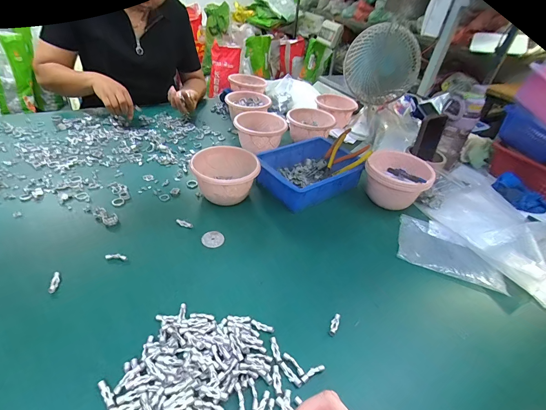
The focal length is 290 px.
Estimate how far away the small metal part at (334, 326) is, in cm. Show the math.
Edges: (337, 313), (331, 336)
True size ≈ 3.7 cm
Apparent size = sqrt((337 - 331)^2 + (336 - 313)^2) = 24 px
Depth = focal length * true size / apparent size = 290 * 3.7 / 24 = 44.7 cm
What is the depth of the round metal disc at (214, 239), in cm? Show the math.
Edges: (201, 239), (224, 239)
True size ≈ 4.7 cm
Apparent size = 224 - 201 = 23 px
Depth = focal length * true size / apparent size = 290 * 4.7 / 23 = 59.3 cm
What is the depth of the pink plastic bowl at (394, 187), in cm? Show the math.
Edges: (365, 180), (435, 180)
True size ≈ 16.9 cm
Apparent size = 435 - 365 = 70 px
Depth = focal length * true size / apparent size = 290 * 16.9 / 70 = 70.0 cm
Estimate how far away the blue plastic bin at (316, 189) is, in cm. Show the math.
Edges: (272, 194), (363, 164)
True size ≈ 24.5 cm
Apparent size = sqrt((363 - 272)^2 + (194 - 164)^2) = 96 px
Depth = focal length * true size / apparent size = 290 * 24.5 / 96 = 74.0 cm
